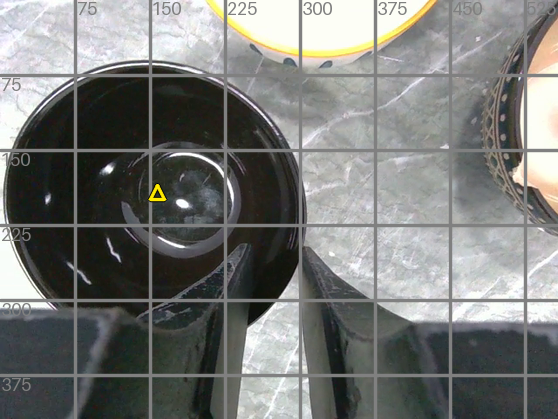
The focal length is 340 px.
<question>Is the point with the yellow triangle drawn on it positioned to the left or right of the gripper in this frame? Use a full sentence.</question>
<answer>The point with the yellow triangle drawn on it lies to the gripper's left.</answer>
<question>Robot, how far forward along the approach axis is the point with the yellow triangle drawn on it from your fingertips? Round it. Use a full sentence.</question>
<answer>Along where the gripper points, the separation between its tips and the point with the yellow triangle drawn on it is 3 cm.</answer>
